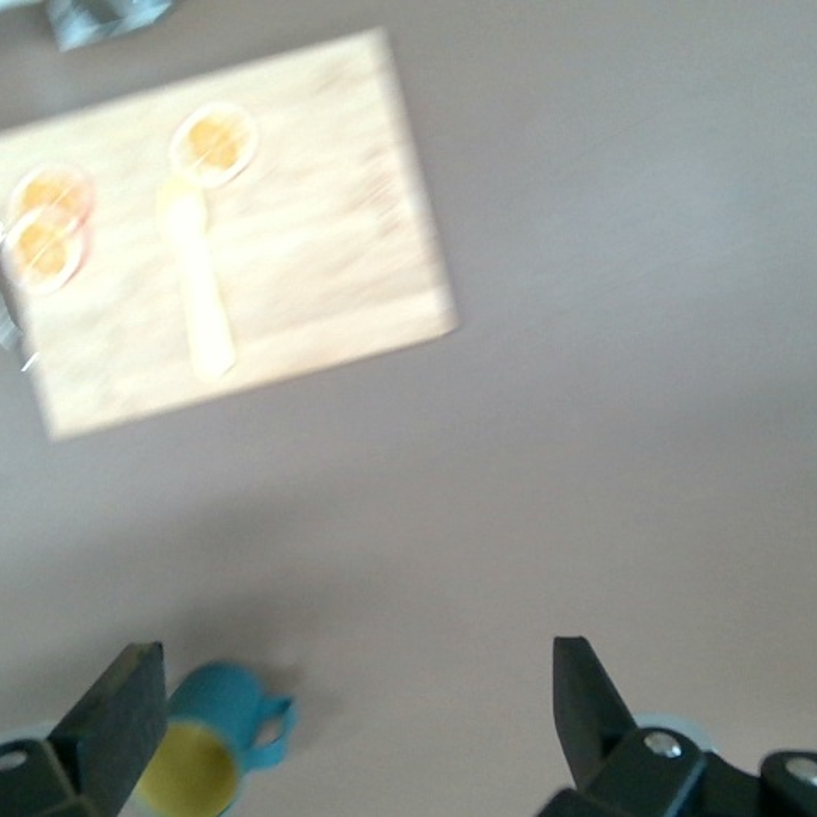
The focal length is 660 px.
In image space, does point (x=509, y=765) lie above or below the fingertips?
below

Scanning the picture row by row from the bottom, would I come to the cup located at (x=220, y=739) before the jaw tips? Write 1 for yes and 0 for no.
1

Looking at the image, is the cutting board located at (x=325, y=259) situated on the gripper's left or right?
left

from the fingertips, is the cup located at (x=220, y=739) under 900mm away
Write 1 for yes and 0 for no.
1

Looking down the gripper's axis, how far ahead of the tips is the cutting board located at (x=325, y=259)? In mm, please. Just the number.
366

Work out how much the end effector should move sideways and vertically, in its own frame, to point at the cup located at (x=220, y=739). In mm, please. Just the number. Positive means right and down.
(-115, 203)

